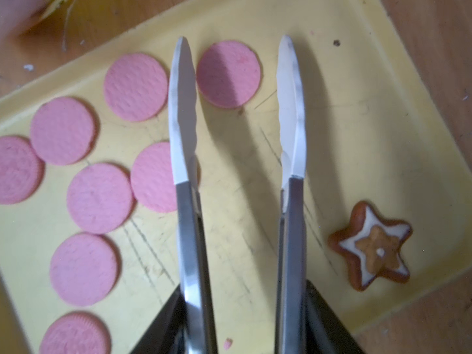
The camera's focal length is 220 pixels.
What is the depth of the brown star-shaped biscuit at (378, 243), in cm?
13.3
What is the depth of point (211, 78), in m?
0.149
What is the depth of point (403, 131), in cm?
14.8
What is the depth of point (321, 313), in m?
0.073
